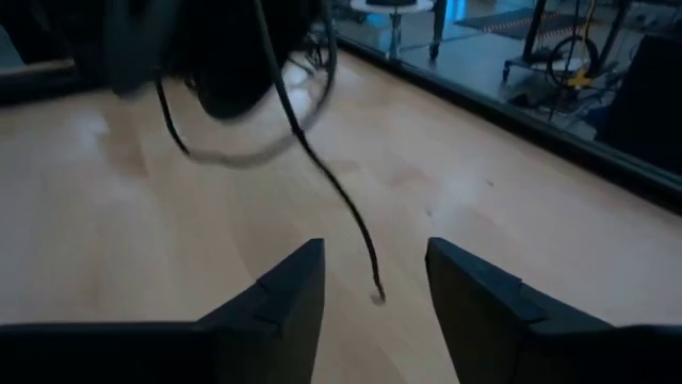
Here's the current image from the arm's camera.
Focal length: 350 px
* **deeper object, the spot at (250,121) vs the spot at (442,166):** The spot at (250,121)
* **nearer item, the spot at (497,259) vs the spot at (262,110):** The spot at (497,259)
* **3D dist the spot at (442,166) to the spot at (250,121):** 22.0 cm
* **measured depth of the spot at (445,182):** 30.1 cm
* **estimated depth of the spot at (345,228):** 25.8 cm
